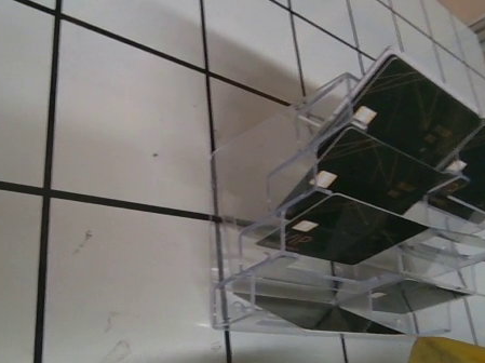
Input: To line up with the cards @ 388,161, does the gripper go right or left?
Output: right
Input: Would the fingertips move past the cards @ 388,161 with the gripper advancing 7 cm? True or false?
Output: False
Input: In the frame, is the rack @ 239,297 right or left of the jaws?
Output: right
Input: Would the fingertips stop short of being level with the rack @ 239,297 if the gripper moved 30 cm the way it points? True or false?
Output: False
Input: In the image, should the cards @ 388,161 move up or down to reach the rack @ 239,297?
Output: down
